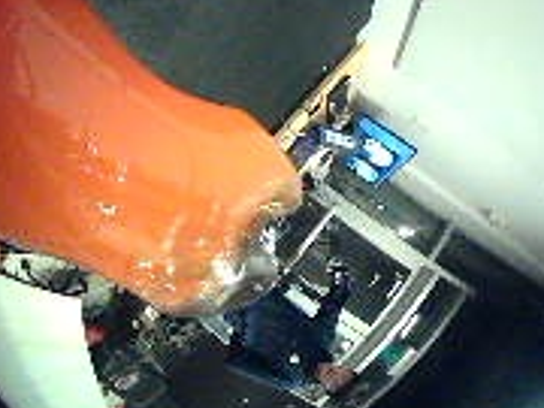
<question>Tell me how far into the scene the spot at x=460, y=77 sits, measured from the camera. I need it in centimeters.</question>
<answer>About 55.7 cm.</answer>
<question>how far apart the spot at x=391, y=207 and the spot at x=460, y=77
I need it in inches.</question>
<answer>About 55.4 in.</answer>
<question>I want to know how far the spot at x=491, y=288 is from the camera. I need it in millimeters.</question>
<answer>About 1755 mm.</answer>
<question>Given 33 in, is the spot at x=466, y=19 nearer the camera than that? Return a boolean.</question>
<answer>True</answer>
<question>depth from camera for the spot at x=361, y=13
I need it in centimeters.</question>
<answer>About 52.4 cm.</answer>
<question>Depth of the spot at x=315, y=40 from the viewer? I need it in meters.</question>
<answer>About 0.475 m.</answer>
